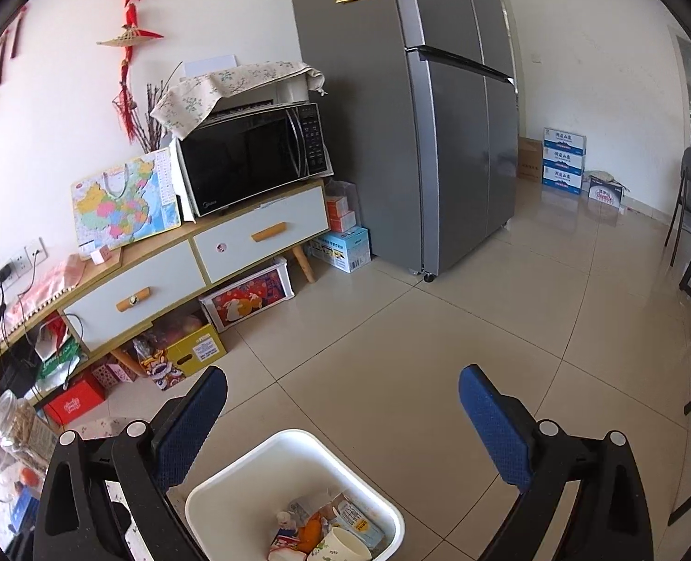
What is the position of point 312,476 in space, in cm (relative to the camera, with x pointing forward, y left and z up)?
(39.8, 5.5, -32.9)

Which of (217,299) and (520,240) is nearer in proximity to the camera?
(217,299)

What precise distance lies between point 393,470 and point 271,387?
1.322ft

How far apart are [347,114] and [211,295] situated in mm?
813

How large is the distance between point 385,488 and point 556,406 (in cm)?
46.6

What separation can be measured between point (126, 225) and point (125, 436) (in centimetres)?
98.5

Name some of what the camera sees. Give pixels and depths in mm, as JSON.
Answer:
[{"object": "grey fridge", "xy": [442, 135], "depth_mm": 755}]

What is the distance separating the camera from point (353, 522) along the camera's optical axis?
358mm

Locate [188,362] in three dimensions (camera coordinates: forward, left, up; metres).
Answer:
(0.775, 0.491, -0.255)

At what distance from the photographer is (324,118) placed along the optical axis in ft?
3.408

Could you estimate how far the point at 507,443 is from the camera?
63 mm

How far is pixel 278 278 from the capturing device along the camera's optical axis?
1.036m

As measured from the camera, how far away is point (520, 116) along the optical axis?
2.083 m

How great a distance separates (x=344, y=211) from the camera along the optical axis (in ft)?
3.702

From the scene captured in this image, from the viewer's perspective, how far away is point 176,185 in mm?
735

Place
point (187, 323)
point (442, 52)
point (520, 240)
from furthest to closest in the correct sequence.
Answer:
point (520, 240) → point (187, 323) → point (442, 52)

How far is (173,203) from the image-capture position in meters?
0.799

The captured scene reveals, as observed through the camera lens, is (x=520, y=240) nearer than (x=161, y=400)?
No
